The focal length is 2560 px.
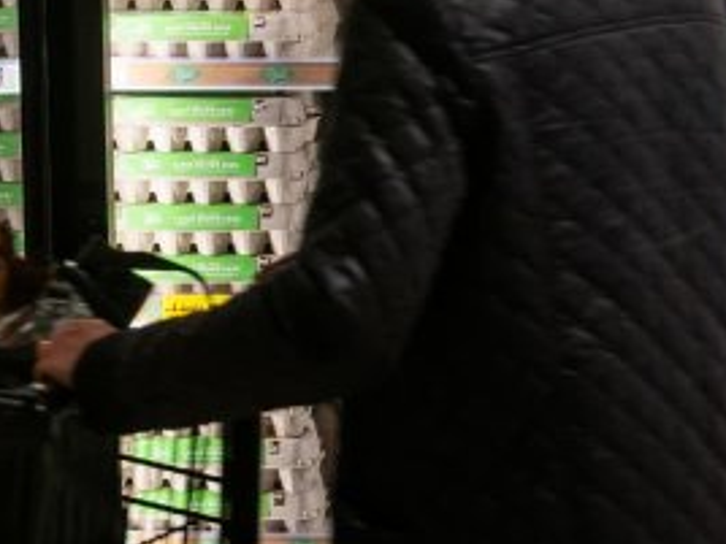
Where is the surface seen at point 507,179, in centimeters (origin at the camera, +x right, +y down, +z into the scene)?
(11, -7, 199)

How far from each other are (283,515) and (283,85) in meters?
0.68

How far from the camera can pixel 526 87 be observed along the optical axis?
198cm

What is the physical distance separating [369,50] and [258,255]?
5.95ft

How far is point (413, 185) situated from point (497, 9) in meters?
0.16

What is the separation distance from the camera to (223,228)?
372cm

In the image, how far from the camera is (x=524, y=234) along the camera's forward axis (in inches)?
78.8

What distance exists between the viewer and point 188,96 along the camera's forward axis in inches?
147

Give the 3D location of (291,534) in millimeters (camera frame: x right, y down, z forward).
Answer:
(-107, 387, 3795)

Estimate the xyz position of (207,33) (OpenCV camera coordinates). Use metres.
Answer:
(-0.23, -0.35, 3.71)

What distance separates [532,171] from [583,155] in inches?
2.0

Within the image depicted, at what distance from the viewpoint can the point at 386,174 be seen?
1927 millimetres

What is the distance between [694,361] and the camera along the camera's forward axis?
210cm

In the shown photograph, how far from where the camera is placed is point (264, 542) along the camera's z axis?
3.72 m

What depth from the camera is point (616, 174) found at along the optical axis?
2038 millimetres

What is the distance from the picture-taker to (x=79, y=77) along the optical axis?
11.2 ft
